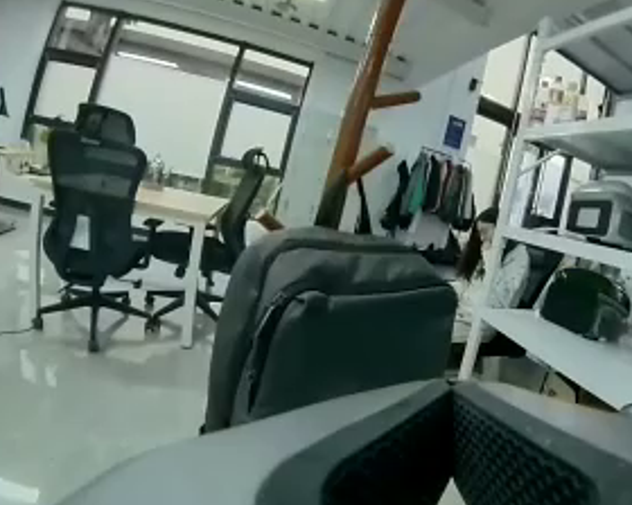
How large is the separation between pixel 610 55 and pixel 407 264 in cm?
141.0

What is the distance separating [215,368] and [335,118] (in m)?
3.698

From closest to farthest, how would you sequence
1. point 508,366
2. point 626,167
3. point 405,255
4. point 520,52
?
point 405,255
point 626,167
point 508,366
point 520,52

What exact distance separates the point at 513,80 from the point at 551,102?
12.914ft

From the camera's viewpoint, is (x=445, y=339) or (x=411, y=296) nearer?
(x=411, y=296)

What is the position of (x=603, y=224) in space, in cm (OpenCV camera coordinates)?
(98.2, -8.4, 89.2)

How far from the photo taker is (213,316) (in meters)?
2.258

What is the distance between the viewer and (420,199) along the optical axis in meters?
3.836

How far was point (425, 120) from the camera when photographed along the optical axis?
4086 mm

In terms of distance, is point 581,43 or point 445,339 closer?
point 445,339

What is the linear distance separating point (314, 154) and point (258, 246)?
141.03 inches

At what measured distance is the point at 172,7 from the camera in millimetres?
3784

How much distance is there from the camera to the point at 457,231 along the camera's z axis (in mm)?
4202

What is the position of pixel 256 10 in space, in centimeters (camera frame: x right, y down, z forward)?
(-91.0, -287.1, 373.2)

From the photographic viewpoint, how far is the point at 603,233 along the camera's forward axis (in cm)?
88.8

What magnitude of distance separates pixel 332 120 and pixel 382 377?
3694mm

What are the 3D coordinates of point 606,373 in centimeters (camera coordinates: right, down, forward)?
(83.3, 40.2, 75.1)

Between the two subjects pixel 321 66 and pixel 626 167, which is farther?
pixel 321 66

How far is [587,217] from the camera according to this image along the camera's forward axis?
3.196ft

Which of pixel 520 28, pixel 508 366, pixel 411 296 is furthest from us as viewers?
pixel 520 28

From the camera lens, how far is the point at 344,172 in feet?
1.348

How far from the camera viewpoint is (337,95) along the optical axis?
4134 mm

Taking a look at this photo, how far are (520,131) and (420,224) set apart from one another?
2972 millimetres
